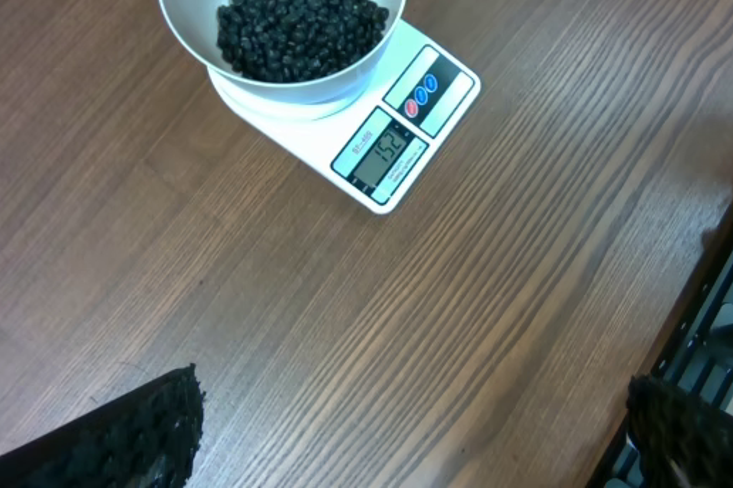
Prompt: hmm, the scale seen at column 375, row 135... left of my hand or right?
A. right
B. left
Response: B.

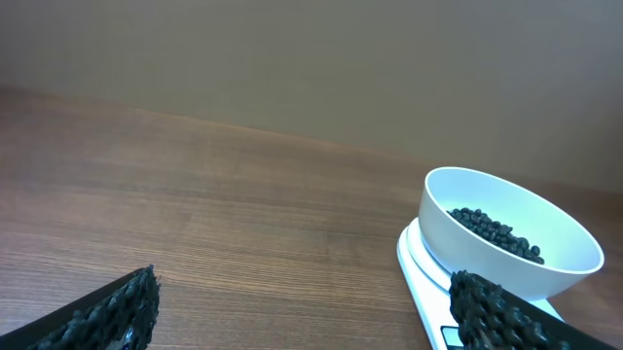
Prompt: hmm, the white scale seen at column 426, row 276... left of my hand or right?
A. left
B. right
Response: B.

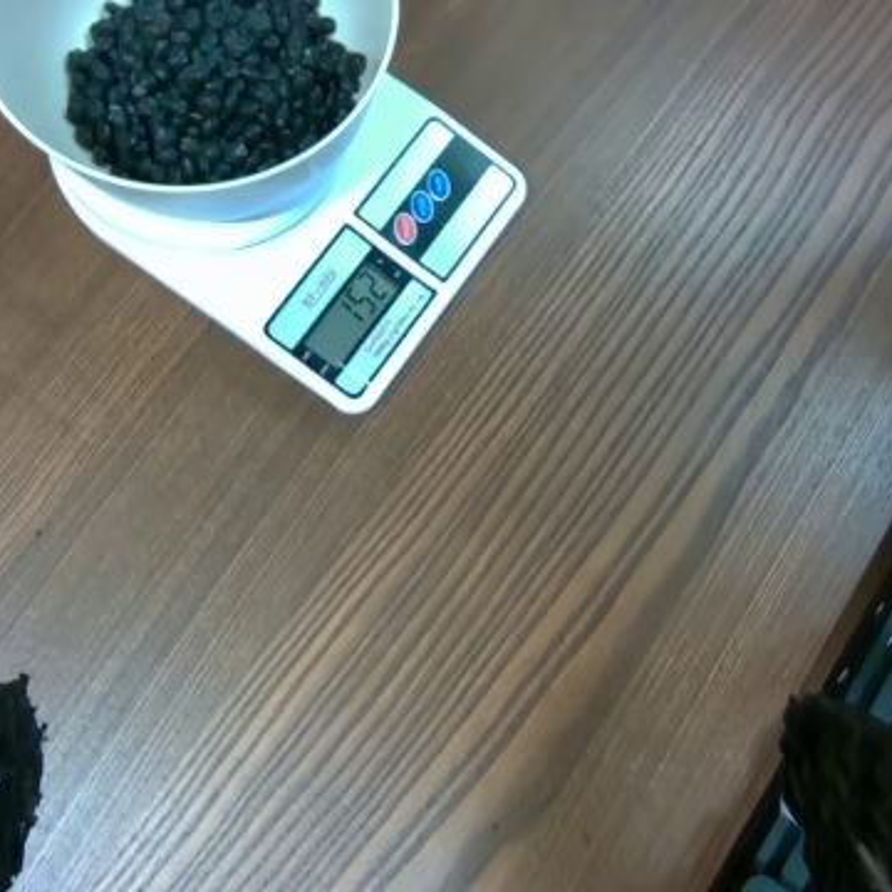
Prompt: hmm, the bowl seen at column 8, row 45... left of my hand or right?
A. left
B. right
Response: A.

